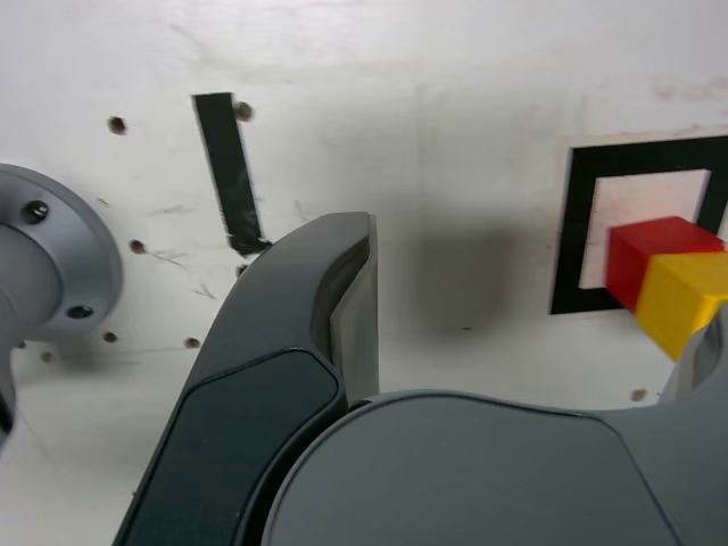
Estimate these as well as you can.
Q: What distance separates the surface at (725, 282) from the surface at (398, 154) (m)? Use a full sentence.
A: The 3D distance between the surface at (725, 282) and the surface at (398, 154) comes to 0.158 m.
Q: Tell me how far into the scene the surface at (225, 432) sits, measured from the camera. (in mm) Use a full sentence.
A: The depth of the surface at (225, 432) is 66 mm.
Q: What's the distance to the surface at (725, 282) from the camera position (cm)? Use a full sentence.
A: In this image, the depth of the surface at (725, 282) is roughly 19.0 cm.
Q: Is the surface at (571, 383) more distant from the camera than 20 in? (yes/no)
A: No
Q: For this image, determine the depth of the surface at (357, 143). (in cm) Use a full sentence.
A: The surface at (357, 143) has a depth from the camera of 22.8 cm.
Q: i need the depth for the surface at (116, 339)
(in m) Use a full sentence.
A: The distance from the camera to the surface at (116, 339) is 0.279 m.
